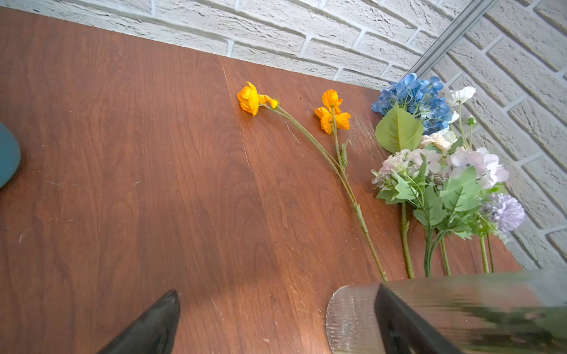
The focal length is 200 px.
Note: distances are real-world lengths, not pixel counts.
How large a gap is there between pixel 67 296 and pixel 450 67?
0.878 meters

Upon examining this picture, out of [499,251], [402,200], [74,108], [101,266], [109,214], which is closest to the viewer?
[101,266]

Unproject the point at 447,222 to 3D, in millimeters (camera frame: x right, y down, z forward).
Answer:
(271, 60, 319)

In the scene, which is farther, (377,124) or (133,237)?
(377,124)

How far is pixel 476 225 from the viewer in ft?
1.134

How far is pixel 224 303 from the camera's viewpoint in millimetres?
200

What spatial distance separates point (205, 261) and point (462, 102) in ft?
2.251

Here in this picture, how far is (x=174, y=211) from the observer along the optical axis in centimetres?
22.5

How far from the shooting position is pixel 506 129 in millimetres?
489

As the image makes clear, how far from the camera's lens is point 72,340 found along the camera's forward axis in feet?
0.496

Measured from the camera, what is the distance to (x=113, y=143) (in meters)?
0.235

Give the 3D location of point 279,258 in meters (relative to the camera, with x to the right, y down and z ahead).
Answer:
(0.001, 0.087, 0.245)

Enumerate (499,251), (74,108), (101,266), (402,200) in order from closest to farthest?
(101,266)
(74,108)
(402,200)
(499,251)

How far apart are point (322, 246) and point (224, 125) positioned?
0.227 metres

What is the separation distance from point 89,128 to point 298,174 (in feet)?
0.901

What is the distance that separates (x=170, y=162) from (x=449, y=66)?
0.764 meters

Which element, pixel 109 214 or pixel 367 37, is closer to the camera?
pixel 109 214

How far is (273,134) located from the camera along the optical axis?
0.348 m

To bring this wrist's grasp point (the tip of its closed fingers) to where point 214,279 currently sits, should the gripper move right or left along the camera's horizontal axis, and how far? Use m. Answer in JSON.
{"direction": "left", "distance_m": 0.067}

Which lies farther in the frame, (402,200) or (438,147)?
(438,147)

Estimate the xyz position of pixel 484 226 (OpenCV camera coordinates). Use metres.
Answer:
(0.358, 0.070, 0.344)

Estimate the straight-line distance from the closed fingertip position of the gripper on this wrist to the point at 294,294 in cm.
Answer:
15.4

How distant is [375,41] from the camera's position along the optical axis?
509 millimetres

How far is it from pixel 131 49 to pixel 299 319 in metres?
0.442

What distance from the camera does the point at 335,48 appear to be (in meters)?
0.489

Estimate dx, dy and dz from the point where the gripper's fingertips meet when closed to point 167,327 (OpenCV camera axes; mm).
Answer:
(-46, 6, -13)

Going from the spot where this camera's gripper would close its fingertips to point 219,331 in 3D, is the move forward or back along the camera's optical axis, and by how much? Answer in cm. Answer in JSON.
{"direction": "forward", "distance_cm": 9.3}
